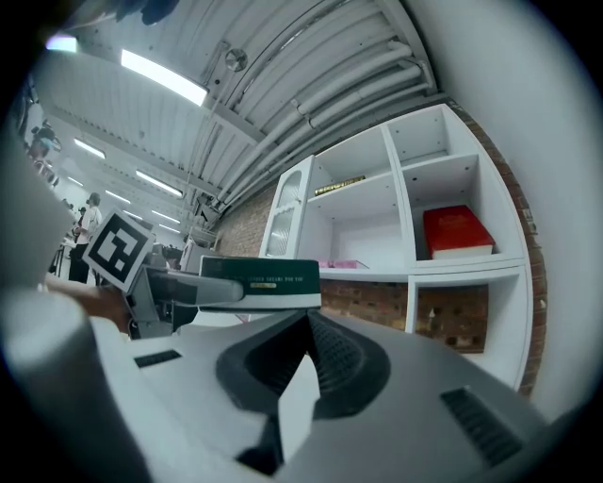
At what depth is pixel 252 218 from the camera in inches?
77.10

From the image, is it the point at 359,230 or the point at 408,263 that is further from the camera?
the point at 359,230

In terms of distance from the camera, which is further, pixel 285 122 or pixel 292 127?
pixel 292 127

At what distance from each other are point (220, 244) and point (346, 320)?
3.154 m

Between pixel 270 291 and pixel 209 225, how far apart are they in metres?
4.518

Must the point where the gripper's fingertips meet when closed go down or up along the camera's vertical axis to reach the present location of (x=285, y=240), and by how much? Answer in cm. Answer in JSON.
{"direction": "up", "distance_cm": 5.4}

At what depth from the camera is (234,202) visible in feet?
9.685

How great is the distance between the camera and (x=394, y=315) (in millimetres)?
501

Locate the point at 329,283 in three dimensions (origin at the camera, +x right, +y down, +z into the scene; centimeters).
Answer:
(14.4, 24.6, 78.3)

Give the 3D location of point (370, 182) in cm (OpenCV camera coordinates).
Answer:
(23.9, -20.7, 46.2)

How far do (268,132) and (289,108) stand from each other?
1.485ft

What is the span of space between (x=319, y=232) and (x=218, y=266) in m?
0.592

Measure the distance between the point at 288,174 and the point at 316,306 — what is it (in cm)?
87.6

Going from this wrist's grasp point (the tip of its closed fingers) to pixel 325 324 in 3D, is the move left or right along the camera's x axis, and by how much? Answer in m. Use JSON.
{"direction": "right", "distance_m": 0.021}

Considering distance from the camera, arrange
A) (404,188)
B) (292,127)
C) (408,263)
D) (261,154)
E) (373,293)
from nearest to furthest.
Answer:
(408,263) < (404,188) < (373,293) < (292,127) < (261,154)

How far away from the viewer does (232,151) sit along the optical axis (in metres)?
1.881

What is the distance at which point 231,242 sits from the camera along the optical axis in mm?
2269

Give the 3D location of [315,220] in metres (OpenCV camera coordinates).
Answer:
(0.055, -0.098, 0.690)

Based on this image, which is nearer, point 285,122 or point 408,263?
point 408,263

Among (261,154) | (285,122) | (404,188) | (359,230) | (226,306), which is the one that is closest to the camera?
(226,306)

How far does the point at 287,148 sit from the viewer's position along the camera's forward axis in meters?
1.393

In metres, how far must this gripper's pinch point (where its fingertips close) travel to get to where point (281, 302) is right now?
0.068

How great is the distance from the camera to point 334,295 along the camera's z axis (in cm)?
73.7

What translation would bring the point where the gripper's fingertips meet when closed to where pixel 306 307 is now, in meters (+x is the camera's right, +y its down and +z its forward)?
(0.010, 0.033, 0.067)

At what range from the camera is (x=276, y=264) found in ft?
0.577

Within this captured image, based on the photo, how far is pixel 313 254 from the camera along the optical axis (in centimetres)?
65.6

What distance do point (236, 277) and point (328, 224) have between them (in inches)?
26.19
